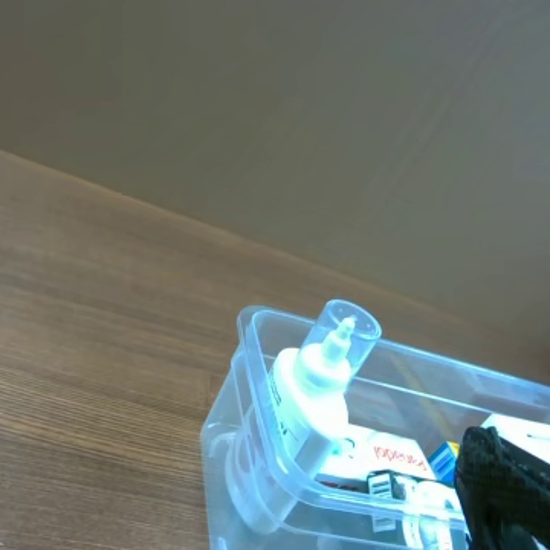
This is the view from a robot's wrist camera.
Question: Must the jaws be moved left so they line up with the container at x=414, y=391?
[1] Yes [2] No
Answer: [2]

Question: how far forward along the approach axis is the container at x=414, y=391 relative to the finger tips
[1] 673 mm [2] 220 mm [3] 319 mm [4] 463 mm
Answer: [2]

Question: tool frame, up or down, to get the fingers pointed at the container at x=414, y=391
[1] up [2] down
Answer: [2]

